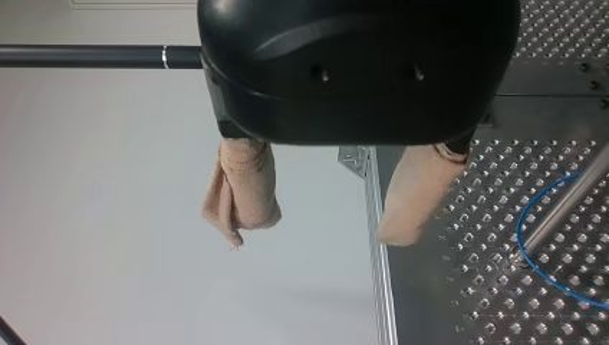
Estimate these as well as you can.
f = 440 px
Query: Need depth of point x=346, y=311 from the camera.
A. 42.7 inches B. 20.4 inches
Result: A.
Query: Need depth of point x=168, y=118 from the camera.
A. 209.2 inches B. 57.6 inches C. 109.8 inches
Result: B.
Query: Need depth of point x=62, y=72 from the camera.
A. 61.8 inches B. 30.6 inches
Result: A.
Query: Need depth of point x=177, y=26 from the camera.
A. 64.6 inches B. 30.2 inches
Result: A.
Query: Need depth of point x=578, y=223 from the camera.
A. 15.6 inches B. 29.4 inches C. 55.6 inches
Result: A.
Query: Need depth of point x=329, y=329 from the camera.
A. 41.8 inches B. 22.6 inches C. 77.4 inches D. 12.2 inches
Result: A.
